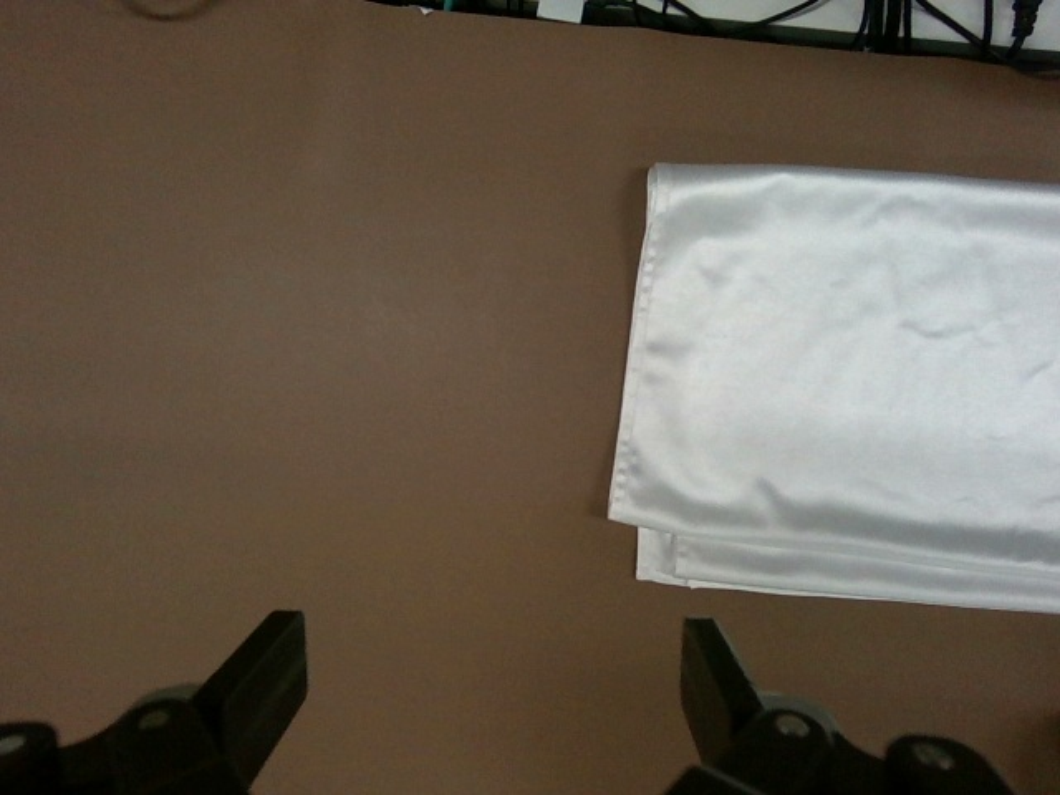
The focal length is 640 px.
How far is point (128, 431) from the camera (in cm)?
57.8
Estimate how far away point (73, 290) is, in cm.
57.5
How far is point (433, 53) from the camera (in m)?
0.55
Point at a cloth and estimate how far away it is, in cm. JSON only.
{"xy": [862, 381], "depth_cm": 54.2}
